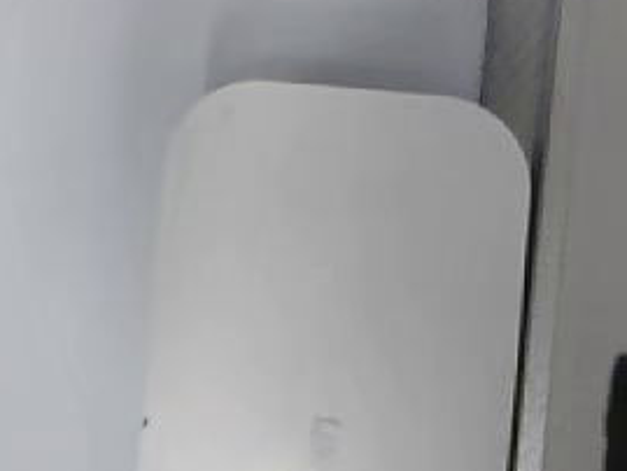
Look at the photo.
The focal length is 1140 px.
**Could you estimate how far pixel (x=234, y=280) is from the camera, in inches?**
8.2 in

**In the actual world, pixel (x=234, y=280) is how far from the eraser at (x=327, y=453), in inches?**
1.4 in

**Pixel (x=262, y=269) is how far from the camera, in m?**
0.209 m

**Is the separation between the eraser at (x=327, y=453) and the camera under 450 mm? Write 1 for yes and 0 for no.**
1

